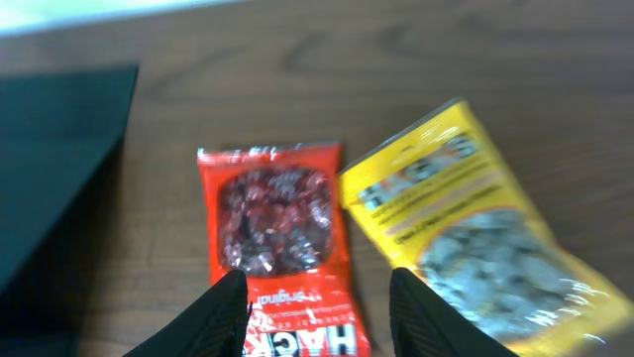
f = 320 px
Keeping the gripper still, would the red snack packet @ 269,184 need to go left to be in line with it?
Options: No | Yes
No
Toward which side of the picture must the Haribo packet @ 437,202 be pushed to come into line with the gripper?
Options: left | right
left
Would the gripper's fingertips stop short of the Haribo packet @ 437,202 on a forward move of 20 cm?
Options: Yes | No
No
Would the fingertips stop short of the red snack packet @ 269,184 with the gripper advancing 30 cm?
Options: Yes | No
No
